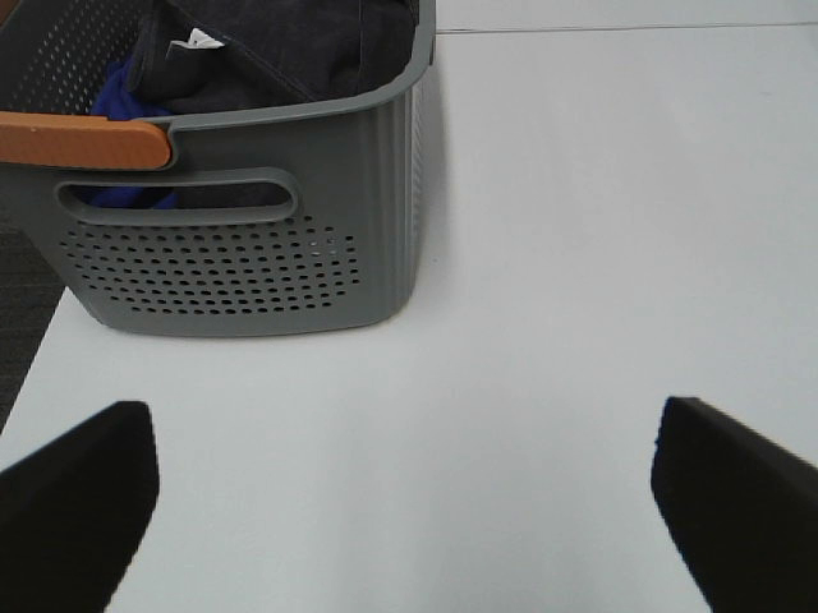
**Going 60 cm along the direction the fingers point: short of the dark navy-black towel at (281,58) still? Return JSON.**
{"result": false}

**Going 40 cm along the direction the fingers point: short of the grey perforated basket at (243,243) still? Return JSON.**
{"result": false}

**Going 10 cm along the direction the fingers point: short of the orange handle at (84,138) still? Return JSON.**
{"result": true}

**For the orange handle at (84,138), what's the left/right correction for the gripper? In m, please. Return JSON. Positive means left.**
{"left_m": 0.142}

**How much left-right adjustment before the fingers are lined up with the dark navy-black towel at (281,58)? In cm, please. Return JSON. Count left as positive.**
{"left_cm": 8.1}

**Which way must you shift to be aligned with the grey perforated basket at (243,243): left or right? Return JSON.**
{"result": "left"}

